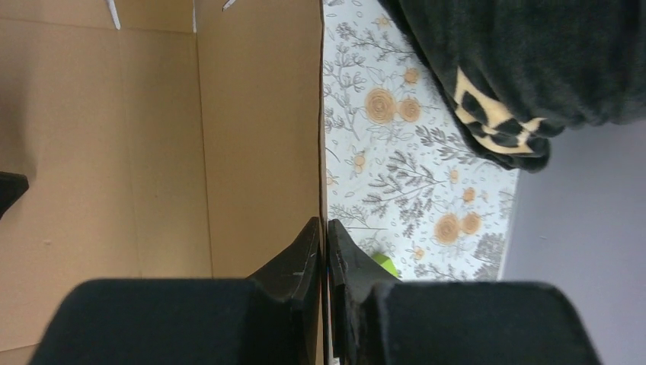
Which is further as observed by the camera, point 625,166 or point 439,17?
point 625,166

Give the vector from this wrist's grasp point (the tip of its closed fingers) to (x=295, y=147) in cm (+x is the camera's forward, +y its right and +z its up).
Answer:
(1.0, -1.4, 3.7)

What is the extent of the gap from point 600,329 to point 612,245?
0.11 meters

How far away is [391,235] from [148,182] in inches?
10.27

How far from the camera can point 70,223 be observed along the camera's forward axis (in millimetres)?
260

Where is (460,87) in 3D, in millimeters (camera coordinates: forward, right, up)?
(340, 140, 103)

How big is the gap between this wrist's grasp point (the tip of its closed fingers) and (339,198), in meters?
0.21

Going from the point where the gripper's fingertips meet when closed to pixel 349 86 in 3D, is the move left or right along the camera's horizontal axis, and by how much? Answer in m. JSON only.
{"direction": "right", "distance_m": 0.026}

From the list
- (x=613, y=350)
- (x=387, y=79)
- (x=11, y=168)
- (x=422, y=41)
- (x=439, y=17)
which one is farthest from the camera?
(x=613, y=350)

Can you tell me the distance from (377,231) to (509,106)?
7.47 inches

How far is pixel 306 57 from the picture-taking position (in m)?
0.15

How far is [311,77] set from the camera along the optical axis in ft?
0.49

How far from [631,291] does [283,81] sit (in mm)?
478

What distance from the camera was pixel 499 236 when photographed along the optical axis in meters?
0.47

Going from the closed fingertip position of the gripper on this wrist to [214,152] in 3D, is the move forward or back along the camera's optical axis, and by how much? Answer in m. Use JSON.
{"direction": "forward", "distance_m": 0.119}

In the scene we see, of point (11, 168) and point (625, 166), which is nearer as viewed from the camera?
point (11, 168)

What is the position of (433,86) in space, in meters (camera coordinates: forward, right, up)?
(0.396, 0.130, 0.121)

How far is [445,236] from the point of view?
42.4cm

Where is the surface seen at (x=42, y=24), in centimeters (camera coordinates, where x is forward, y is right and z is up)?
(24.3, -21.2, 12.1)

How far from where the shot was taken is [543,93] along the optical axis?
30.4 centimetres

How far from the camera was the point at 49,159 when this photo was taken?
25.2cm

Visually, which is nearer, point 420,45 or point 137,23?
point 137,23

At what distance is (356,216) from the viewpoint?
1.210 feet

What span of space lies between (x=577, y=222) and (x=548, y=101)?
226 mm

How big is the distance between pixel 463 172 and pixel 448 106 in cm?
8.9

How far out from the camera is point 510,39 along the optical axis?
281mm

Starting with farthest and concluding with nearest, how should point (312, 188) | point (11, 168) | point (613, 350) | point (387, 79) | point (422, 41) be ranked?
point (613, 350) > point (387, 79) > point (422, 41) > point (11, 168) > point (312, 188)
